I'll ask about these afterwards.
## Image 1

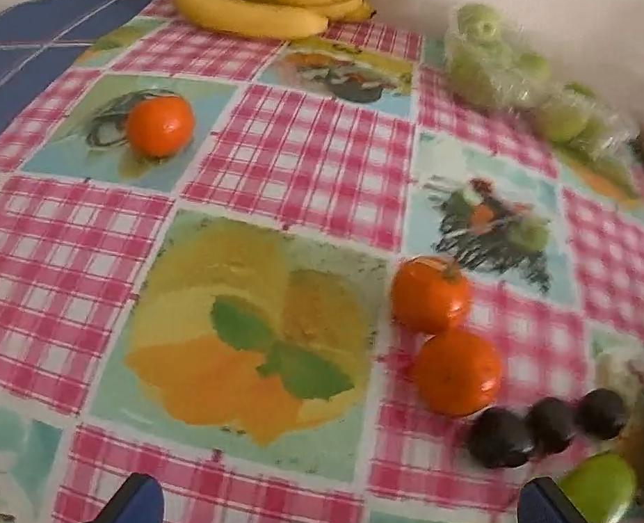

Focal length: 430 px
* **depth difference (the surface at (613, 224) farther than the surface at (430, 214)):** 43 mm.
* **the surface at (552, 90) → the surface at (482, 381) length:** 265 mm.
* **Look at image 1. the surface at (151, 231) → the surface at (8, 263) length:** 84 mm.
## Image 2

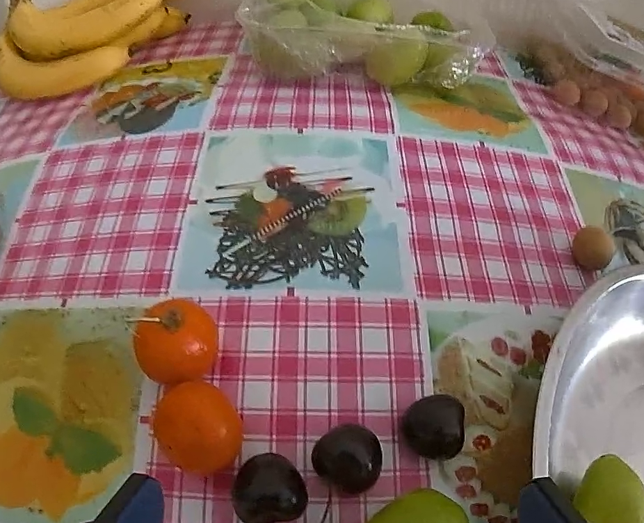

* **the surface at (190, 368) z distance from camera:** 163 mm.
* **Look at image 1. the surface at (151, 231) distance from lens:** 211 mm.
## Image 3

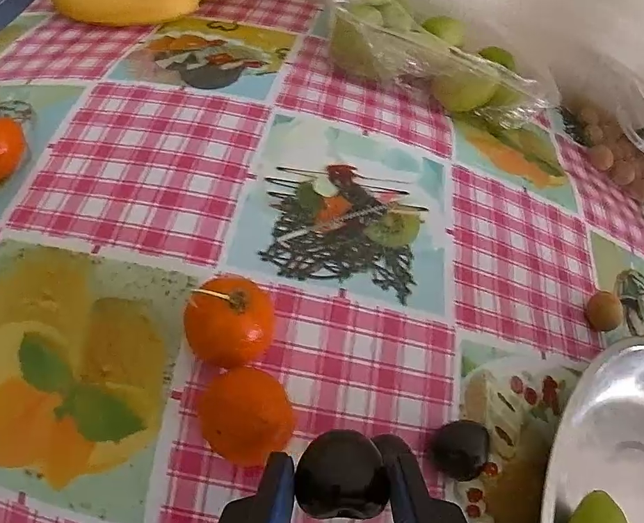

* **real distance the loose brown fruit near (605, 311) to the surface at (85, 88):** 377 mm.
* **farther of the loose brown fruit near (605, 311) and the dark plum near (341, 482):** The loose brown fruit.
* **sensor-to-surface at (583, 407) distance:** 202 mm.
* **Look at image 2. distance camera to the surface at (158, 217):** 235 mm.
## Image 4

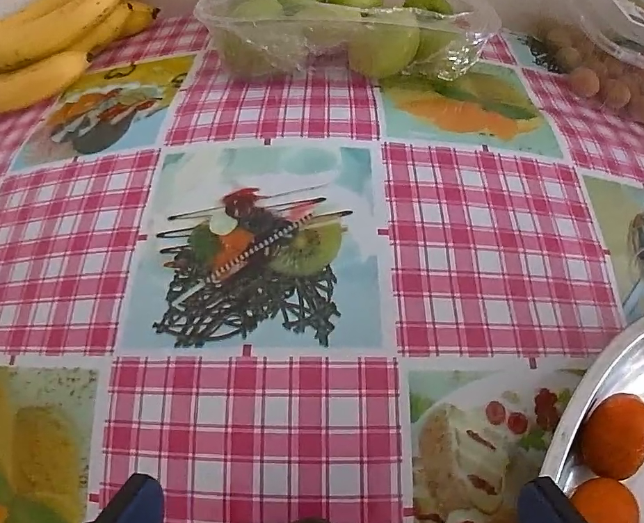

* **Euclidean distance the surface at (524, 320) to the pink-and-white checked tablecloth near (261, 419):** 126 mm.
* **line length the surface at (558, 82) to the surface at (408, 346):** 281 mm.
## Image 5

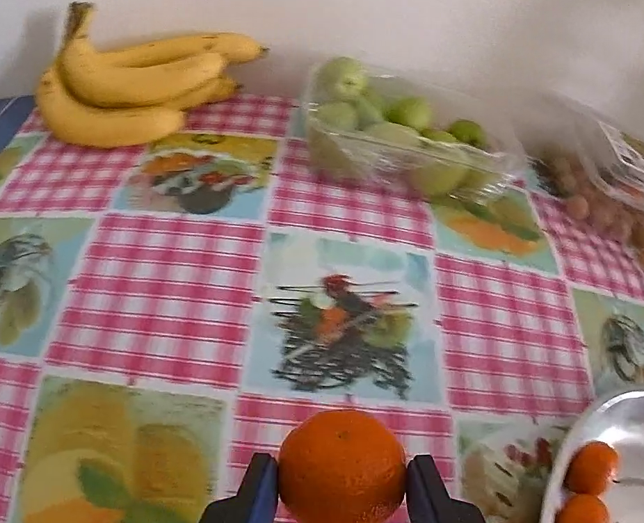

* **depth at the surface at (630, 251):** 387 mm.
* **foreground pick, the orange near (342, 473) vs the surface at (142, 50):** The orange near (342, 473).
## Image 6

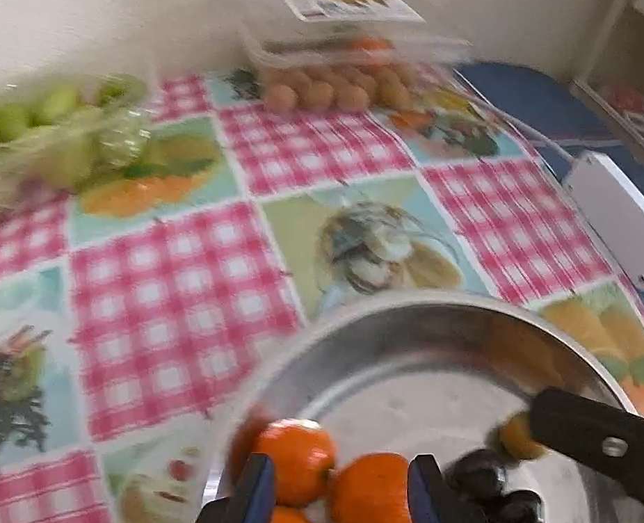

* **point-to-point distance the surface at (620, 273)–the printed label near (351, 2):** 311 mm.
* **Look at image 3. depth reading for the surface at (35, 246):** 184 mm.
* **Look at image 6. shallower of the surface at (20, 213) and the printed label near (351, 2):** The surface at (20, 213).
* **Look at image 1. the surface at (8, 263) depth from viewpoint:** 187 mm.
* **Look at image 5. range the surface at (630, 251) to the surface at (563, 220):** 96 mm.
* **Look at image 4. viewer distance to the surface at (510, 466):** 146 mm.
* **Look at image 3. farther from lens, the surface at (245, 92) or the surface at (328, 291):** The surface at (245, 92).
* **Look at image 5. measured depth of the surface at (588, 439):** 216 mm.
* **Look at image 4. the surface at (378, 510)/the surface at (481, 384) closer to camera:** The surface at (378, 510).
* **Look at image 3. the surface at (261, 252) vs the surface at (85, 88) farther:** The surface at (85, 88).
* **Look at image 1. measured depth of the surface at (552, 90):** 295 mm.
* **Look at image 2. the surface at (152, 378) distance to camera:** 164 mm.
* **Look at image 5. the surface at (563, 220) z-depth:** 390 mm.
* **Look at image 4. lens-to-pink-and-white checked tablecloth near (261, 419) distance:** 157 mm.
